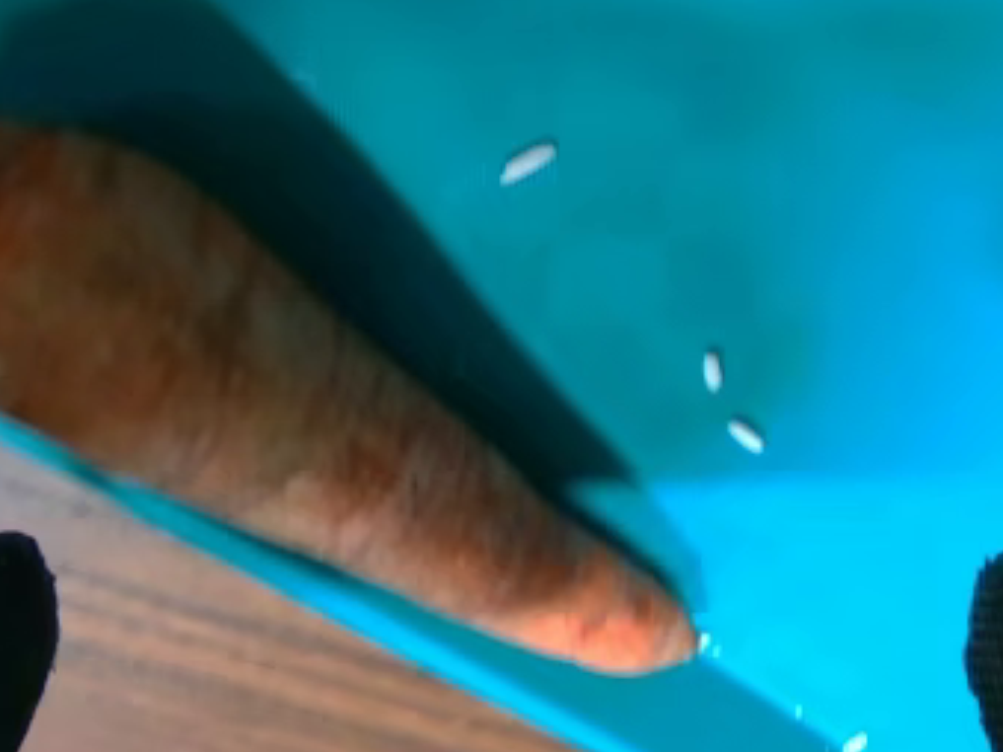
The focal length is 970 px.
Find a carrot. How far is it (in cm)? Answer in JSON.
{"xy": [28, 259], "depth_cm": 8.0}
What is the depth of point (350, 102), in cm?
9.7
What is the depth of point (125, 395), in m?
0.086
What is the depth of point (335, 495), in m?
0.101
